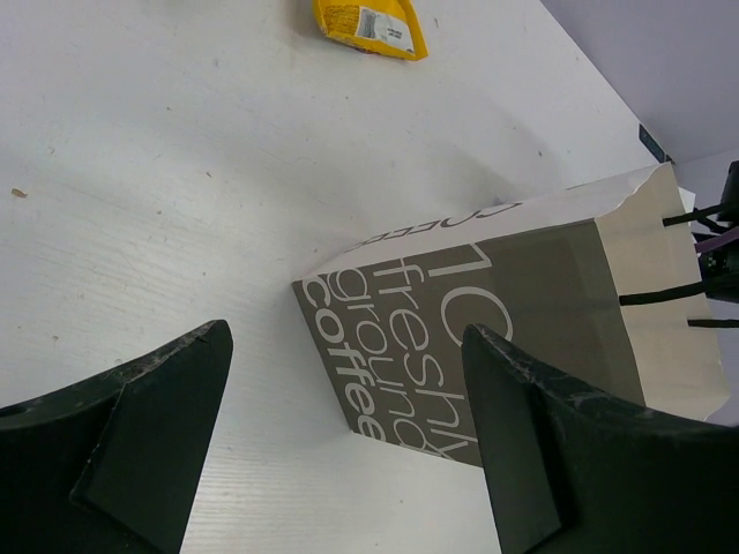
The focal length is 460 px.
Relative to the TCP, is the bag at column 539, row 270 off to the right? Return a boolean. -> true
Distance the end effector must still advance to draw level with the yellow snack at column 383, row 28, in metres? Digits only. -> 0.335
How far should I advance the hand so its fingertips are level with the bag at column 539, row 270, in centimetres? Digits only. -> 4.0
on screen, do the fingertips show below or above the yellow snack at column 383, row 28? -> below
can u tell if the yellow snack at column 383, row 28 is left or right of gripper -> right
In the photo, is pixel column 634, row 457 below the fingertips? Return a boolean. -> true
